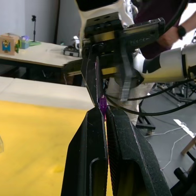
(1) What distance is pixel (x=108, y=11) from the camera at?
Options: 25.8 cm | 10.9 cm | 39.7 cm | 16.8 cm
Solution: 16.8 cm
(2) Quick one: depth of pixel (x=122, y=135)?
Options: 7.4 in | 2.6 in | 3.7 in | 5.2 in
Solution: 2.6 in
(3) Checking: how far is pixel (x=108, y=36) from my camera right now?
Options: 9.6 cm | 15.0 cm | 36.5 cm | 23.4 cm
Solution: 15.0 cm
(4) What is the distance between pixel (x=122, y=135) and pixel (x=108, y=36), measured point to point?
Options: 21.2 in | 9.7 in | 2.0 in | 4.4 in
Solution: 4.4 in
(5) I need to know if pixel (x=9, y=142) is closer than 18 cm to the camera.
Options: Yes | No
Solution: No
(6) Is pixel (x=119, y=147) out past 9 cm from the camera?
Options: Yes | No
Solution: No
